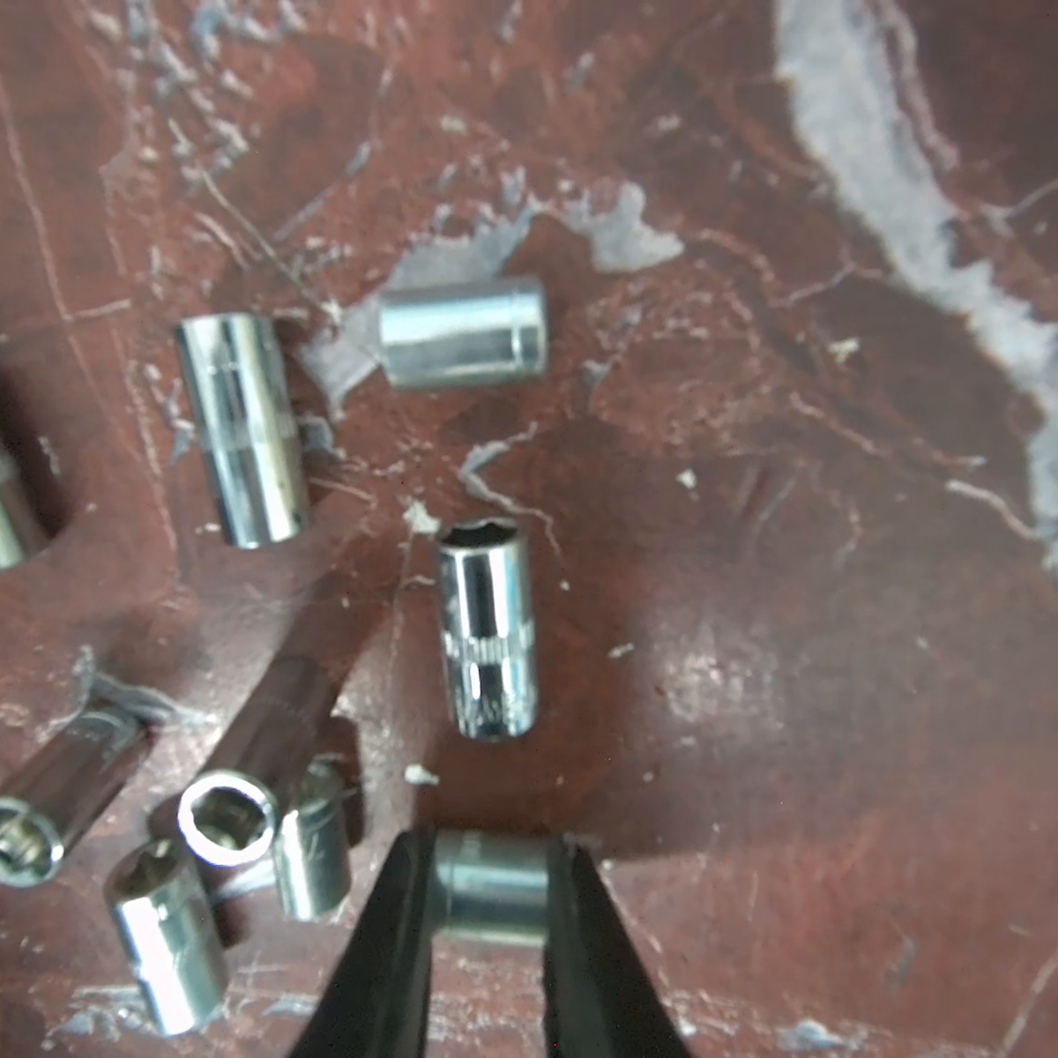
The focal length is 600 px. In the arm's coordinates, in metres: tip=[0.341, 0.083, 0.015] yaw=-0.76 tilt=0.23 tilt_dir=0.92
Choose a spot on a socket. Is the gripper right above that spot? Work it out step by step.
Socket: at (495, 888)
Where the gripper would land: (487, 859)
Gap right in the picture ≈ 0.001 m
Gap up in the picture ≈ 0.001 m
Picture right, in the arm's axes = (cos(yaw), sin(yaw)) = (cos(-0.76), sin(-0.76)) = (0.725, -0.689)
Picture up, in the arm's axes = (-sin(yaw), cos(yaw)) = (0.689, 0.725)
Move = gap right × picture right + gap up × picture up = 0.001 × (0.725, -0.689) + 0.001 × (0.689, 0.725) = (0.001, 0.000) m
Goal = tip + move = (0.341, 0.083) + (0.001, 0.000) = (0.342, 0.083) m
Length of the move = √(0.001² + 0.000²) = 0.001 m
Lined up (within 0.02 m)? 0.001 < 0.02, so yes
